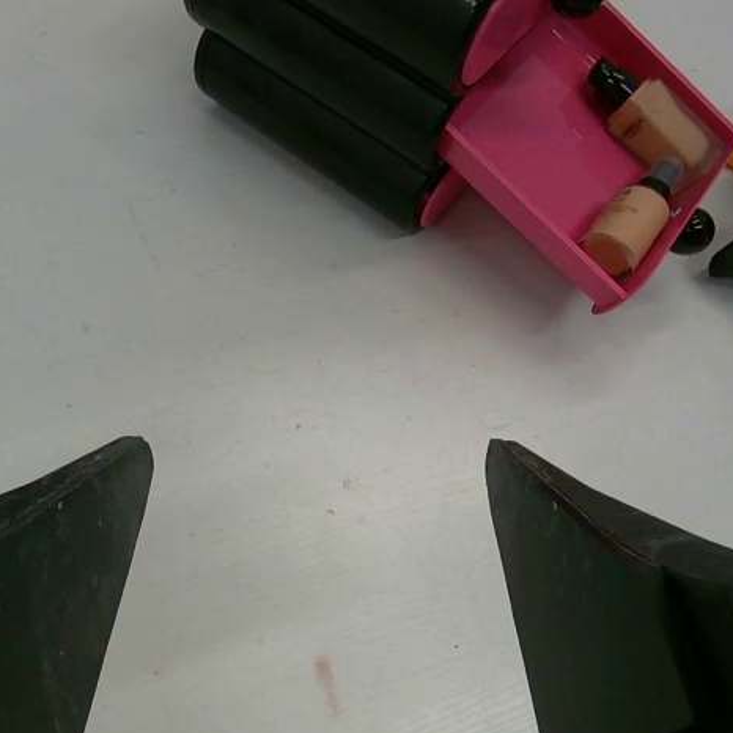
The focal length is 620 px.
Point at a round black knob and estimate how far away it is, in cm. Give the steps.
Location: (697, 236)
Endpoints: (684, 255), (710, 216)
Span in the image = sqrt((710 - 684)^2 + (255 - 216)^2) = 47 px
Real span: about 2.8 cm
Depth = focal length * real span / span in the image = 620 * 2.8 / 47 = 36.9 cm
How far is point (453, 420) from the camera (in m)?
0.387
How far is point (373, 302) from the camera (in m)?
0.414
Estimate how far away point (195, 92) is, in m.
0.472
